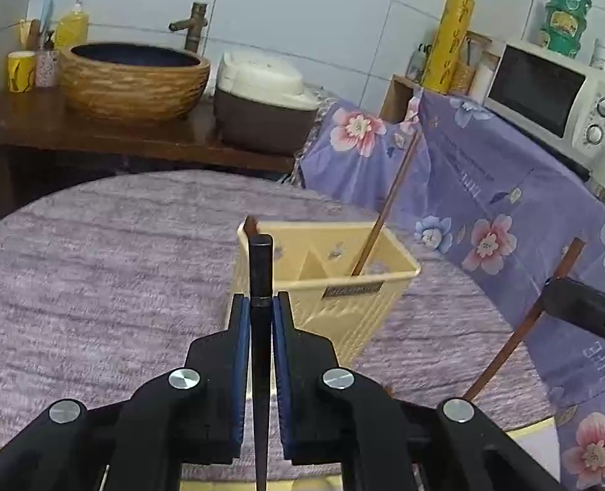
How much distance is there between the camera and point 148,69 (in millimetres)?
680

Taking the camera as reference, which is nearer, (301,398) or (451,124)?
(301,398)

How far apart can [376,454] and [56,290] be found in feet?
1.327

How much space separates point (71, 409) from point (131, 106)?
789 mm

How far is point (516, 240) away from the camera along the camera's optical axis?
31.74 inches

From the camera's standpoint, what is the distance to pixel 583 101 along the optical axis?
2.356 ft

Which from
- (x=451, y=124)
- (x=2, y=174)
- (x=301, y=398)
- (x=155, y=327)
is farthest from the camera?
(x=451, y=124)

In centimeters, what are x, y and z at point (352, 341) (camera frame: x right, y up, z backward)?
(4.7, -8.8, -34.8)

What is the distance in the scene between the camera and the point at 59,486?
0.157 feet

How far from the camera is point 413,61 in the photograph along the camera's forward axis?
4.193 ft

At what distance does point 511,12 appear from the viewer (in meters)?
0.980

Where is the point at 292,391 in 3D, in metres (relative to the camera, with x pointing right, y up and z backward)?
(-0.002, -0.031, -0.079)

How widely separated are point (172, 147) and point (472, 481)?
80.2 centimetres

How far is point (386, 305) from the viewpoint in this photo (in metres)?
0.326

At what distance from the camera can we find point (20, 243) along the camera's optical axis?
1.266ft

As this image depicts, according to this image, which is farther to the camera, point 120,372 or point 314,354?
point 120,372

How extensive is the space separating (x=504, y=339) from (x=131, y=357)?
500 mm

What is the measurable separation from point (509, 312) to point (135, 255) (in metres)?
0.777

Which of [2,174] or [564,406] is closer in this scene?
[564,406]

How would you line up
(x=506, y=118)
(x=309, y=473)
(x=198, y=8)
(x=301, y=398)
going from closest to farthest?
(x=301, y=398) → (x=309, y=473) → (x=198, y=8) → (x=506, y=118)

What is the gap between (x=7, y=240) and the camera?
37.8cm

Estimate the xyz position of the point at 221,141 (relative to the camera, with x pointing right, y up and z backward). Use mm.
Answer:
(-179, 230, -827)

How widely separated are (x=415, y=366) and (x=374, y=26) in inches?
46.27
